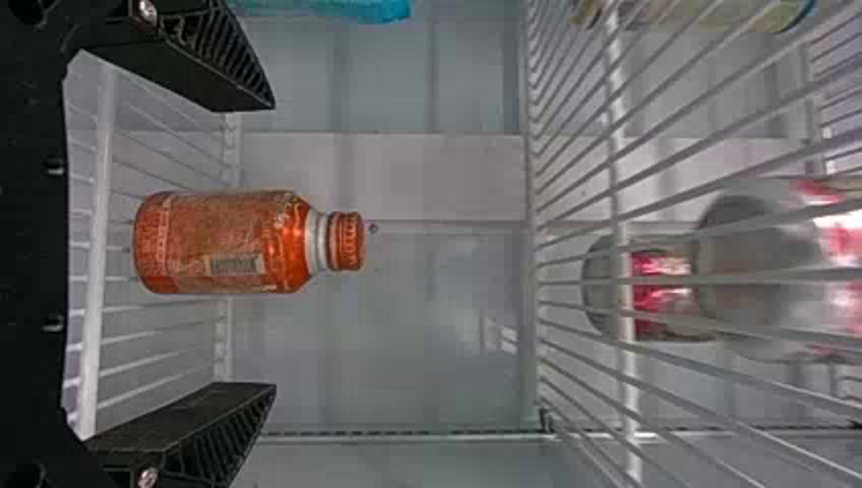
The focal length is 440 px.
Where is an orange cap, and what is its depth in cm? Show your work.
Pixel: (346, 222)
Endpoints: (346, 214), (346, 269)
Apparent span = 269 − 214 = 55 px
Physical span ≈ 3.3 cm
Depth = focal length × physical span ÷ apparent span = 440 × 3.3 ÷ 55 = 26.4 cm
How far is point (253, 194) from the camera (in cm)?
26.2
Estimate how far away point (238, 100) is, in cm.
17.0
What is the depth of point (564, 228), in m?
0.42
